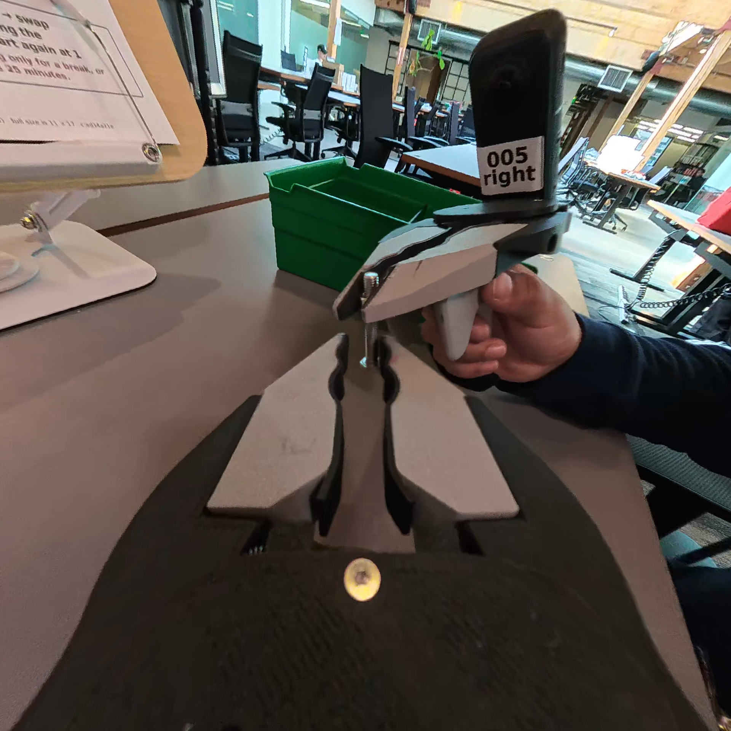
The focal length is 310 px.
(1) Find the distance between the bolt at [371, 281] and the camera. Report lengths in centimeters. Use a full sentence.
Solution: The distance between the camera and the bolt at [371, 281] comes out to 12.0 centimeters.
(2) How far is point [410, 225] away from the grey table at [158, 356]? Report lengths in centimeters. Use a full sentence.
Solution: The estimated distance from the grey table at [158, 356] to point [410, 225] is 21.2 centimeters.
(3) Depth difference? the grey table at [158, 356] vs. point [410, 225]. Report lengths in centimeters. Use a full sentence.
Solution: Relative to the camera, the grey table at [158, 356] is deeper than point [410, 225] by 4.3 centimeters.
